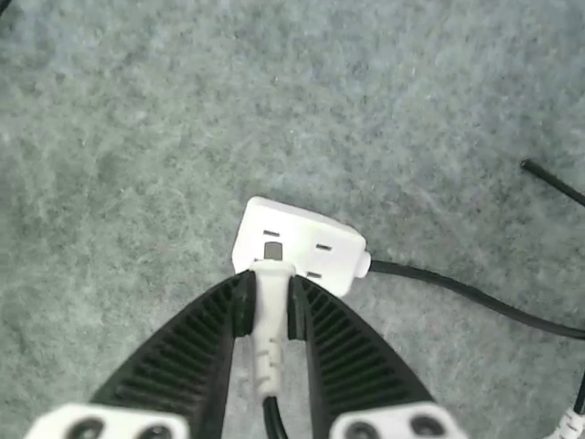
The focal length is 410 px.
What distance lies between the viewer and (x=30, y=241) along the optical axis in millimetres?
175

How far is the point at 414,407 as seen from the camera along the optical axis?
77mm

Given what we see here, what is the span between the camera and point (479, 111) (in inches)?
7.00

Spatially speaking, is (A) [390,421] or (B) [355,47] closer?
(A) [390,421]

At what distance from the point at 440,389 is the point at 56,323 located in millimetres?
183

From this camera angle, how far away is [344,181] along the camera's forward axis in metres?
0.18

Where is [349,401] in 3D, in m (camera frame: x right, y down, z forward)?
(0.009, 0.035, 0.081)

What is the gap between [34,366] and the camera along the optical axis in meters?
0.19

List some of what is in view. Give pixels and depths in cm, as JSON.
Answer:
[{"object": "socket block", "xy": [297, 240], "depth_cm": 16.1}, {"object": "white plug", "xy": [270, 321], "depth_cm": 11.7}]

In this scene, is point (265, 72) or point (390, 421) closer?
point (390, 421)

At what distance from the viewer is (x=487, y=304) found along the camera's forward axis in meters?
0.19

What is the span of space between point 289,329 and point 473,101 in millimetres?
127

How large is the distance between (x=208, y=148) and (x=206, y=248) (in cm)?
4.3

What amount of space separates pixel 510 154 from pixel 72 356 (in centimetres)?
21.6

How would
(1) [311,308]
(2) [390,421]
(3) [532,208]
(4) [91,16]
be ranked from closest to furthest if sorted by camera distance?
(2) [390,421] → (1) [311,308] → (4) [91,16] → (3) [532,208]

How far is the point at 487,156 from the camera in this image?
0.18 m

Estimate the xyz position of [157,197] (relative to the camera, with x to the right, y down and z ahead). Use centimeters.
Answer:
(-6.1, -1.0, 17.5)

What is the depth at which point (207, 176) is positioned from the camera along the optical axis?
175 millimetres
